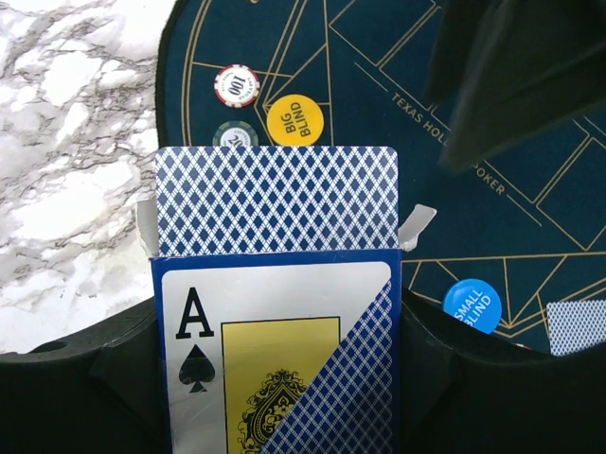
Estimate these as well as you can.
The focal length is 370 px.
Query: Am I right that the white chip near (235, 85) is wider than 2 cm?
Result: yes
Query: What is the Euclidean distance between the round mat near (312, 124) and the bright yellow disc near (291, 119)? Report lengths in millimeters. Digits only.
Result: 20
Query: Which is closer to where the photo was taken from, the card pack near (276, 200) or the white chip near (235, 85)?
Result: card pack
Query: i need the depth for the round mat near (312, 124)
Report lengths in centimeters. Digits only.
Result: 32.9
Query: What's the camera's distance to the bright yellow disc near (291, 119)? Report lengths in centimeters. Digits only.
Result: 32.9
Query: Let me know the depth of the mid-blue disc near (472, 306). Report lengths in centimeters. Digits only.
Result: 31.3
